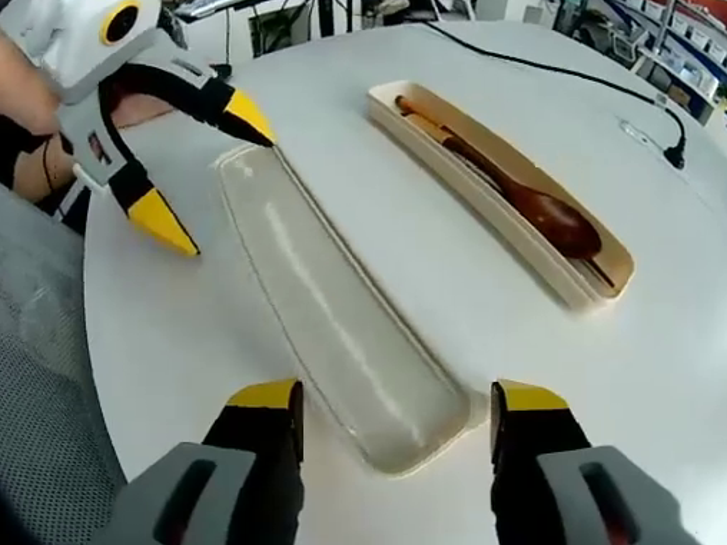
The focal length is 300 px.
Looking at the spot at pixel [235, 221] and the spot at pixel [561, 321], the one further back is the spot at pixel [235, 221].
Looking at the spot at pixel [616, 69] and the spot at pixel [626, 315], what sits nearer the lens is the spot at pixel [626, 315].
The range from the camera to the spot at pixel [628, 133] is 25.6 centimeters.
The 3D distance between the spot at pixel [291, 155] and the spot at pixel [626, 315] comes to 26.8 centimeters.
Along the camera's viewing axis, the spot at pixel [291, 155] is 21.9 centimeters out.
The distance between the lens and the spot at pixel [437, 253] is 16.7 centimeters.
